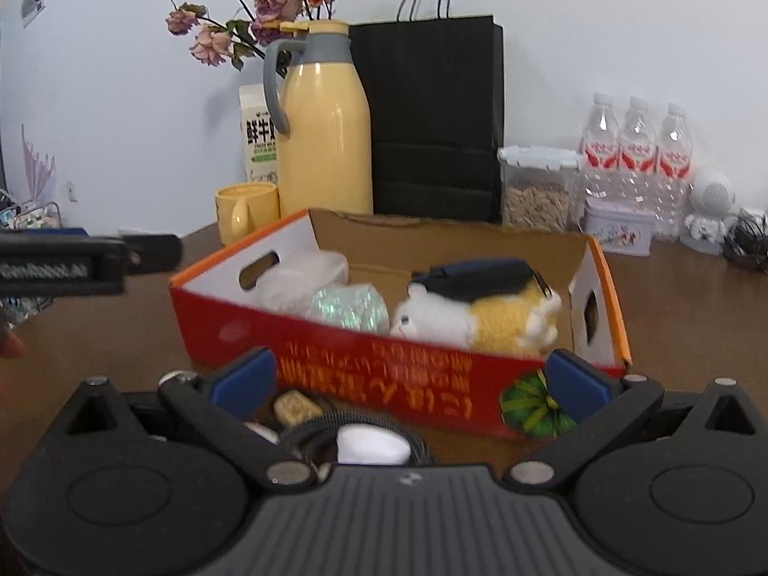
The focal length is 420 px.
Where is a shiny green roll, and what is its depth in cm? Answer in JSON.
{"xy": [351, 308], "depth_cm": 29.4}
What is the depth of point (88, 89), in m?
1.044
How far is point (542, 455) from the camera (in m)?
0.061
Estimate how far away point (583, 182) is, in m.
0.601
